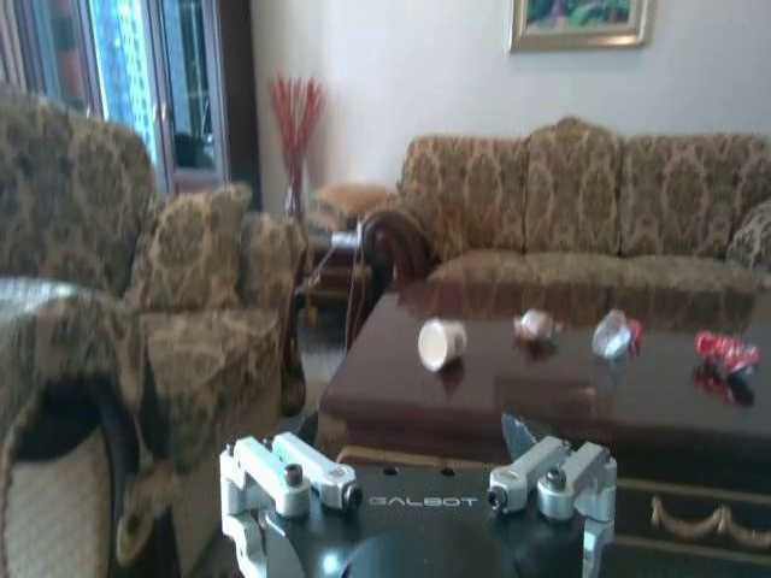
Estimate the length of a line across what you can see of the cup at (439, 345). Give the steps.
Actual size ≈ 10.8 cm
Endpoints: (417, 343), (465, 348)
Size in pixels = √((465 − 417)² + (348 − 343)²) = 48 px
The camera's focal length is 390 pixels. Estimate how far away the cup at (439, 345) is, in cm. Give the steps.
Distance from the camera = focal length × actual size / size in pixels = 390 × 10.8 / 48 = 87.8 cm
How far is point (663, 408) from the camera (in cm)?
68.7
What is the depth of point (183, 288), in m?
1.34
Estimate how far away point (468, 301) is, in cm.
125.3
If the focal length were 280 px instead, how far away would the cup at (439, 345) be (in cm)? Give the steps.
Distance from the camera = focal length × actual size / size in pixels = 280 × 10.8 / 48 = 63.0 cm
